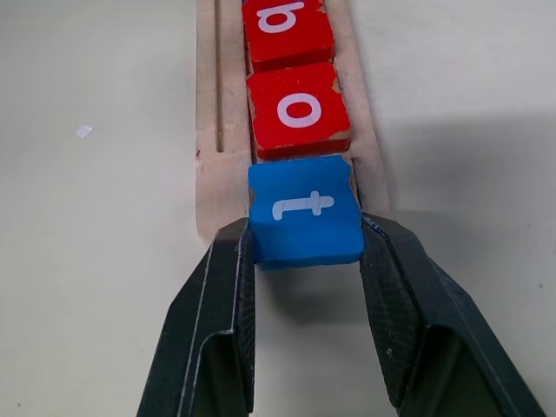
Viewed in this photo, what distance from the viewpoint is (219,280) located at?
6.8 centimetres

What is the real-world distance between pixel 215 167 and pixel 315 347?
0.063 metres

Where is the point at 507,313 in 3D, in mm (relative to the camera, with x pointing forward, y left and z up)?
(93, -64, -29)

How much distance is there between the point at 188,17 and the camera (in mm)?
142

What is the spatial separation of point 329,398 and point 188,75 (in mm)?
118

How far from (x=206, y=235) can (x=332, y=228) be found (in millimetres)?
40

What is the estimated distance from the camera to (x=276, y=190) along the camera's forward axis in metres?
0.098

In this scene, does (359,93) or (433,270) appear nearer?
(433,270)

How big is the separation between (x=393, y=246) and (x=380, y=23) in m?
0.103

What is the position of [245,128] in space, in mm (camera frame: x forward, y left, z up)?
(117, 10, 27)

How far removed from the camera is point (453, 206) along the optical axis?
106mm

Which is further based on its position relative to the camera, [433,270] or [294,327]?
[294,327]

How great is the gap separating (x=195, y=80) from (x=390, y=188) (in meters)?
0.082

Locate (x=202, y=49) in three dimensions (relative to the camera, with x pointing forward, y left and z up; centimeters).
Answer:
(13.3, 2.8, 6.2)

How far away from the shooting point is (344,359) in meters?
0.085

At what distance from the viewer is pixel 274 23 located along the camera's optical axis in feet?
0.419

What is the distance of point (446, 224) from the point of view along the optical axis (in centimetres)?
10.4

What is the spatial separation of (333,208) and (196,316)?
4.8 centimetres

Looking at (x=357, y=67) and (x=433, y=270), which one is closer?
(x=433, y=270)

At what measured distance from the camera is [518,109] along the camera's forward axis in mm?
117

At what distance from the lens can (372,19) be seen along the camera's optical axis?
13.6 cm
